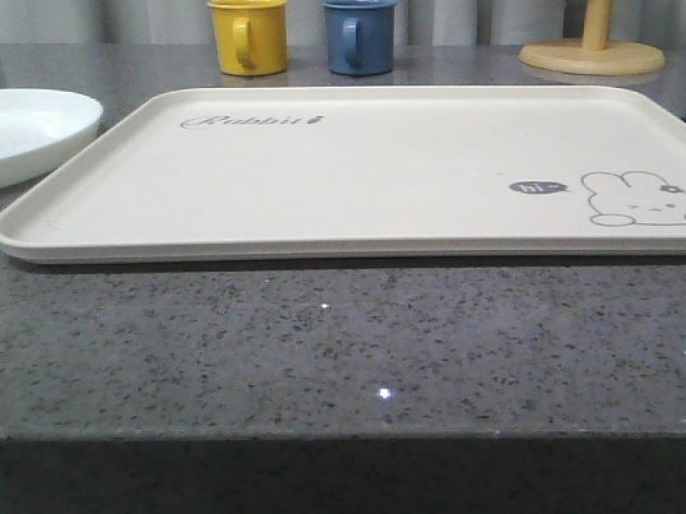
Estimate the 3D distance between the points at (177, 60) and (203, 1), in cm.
7.9
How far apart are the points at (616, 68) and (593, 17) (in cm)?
7.3
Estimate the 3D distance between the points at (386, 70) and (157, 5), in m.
0.331
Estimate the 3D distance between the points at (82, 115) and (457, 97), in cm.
28.3
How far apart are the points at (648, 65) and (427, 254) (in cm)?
46.4
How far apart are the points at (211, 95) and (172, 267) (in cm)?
26.4
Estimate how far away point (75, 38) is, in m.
0.771
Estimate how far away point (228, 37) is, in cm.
59.8
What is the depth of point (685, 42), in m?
0.839
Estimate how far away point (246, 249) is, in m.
0.266
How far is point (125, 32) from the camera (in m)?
0.837
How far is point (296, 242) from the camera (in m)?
0.266
